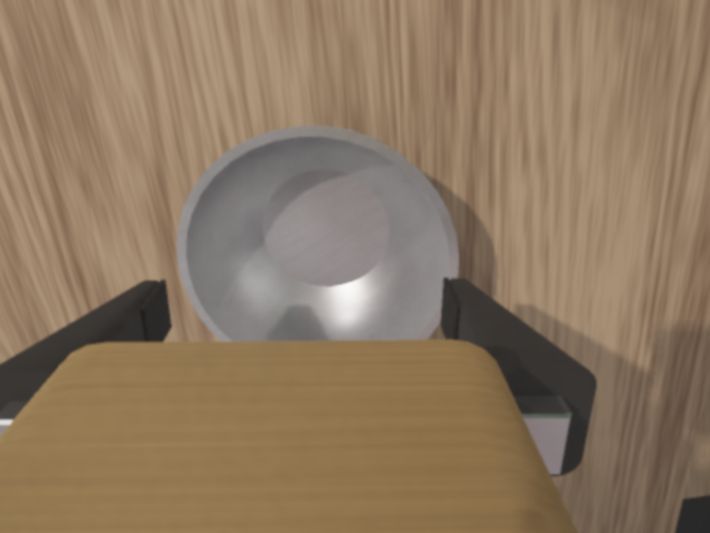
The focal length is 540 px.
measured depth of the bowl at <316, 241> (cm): 20
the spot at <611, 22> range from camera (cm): 16
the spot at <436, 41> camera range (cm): 17
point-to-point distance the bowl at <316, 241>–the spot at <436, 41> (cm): 8
